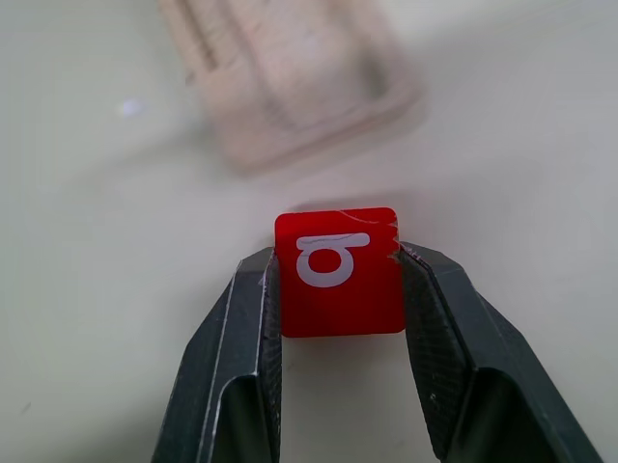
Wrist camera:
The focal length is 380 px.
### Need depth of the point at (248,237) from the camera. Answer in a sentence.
The point at (248,237) appears at a camera distance of 10.7 centimetres.

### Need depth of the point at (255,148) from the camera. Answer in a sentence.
The point at (255,148) appears at a camera distance of 10.8 centimetres.

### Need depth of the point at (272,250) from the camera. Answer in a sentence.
The point at (272,250) appears at a camera distance of 9.4 centimetres.

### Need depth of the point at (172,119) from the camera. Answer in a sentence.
The point at (172,119) appears at a camera distance of 11.0 centimetres.

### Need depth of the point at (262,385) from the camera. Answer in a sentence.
The point at (262,385) appears at a camera distance of 6.1 centimetres.

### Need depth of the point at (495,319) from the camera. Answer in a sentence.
The point at (495,319) appears at a camera distance of 6.5 centimetres.

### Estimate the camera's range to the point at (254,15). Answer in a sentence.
The depth at the point at (254,15) is 11.3 centimetres.

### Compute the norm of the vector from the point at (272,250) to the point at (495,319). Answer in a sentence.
The distance separating the point at (272,250) and the point at (495,319) is roughly 5.1 centimetres.

